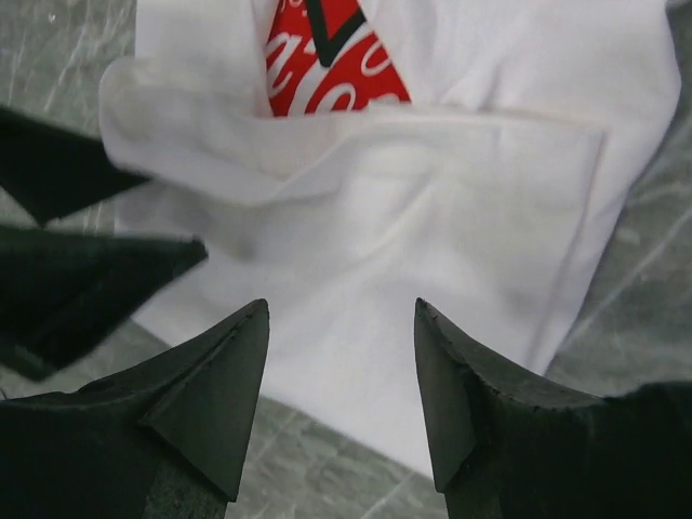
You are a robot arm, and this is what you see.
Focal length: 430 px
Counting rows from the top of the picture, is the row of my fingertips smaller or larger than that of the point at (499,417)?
The row number is smaller for the fingertips.
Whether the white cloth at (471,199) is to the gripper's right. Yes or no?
yes
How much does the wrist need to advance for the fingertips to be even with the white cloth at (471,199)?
Estimated 63 millimeters.
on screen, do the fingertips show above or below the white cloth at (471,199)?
In the camera image, the fingertips are below the white cloth at (471,199).
